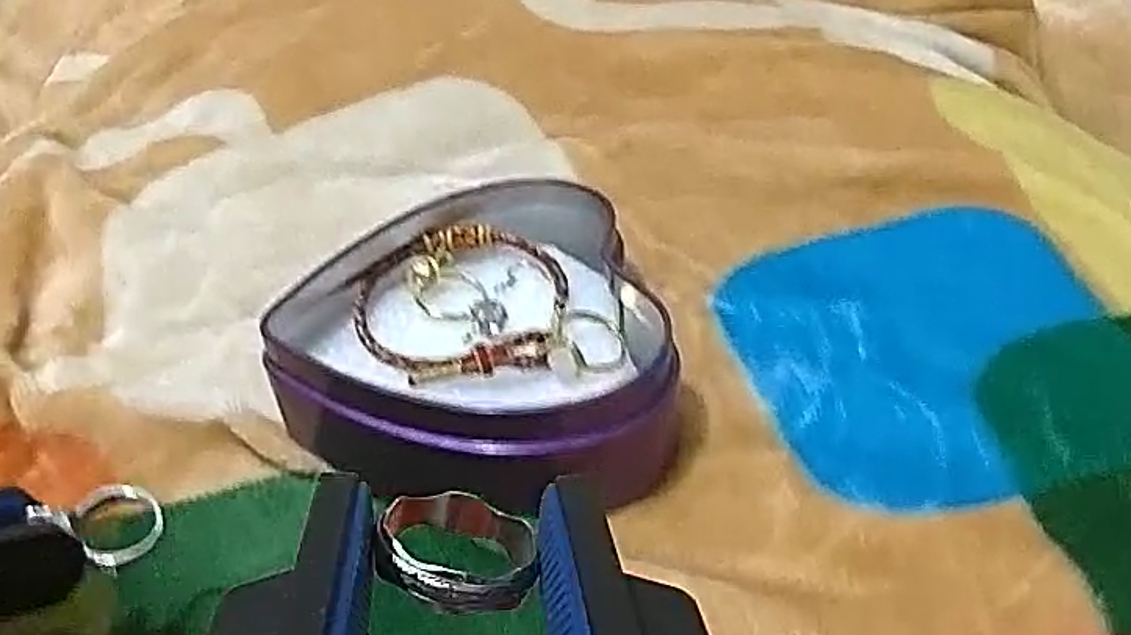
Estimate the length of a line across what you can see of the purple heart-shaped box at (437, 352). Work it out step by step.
Real size ≈ 9.8 cm
Edges: (266, 365), (671, 335)
Apparent size = √((671 − 266)² + (365 − 335)²) = 406 px
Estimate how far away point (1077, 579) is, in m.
0.163
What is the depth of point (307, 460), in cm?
24.5
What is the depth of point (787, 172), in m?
0.284
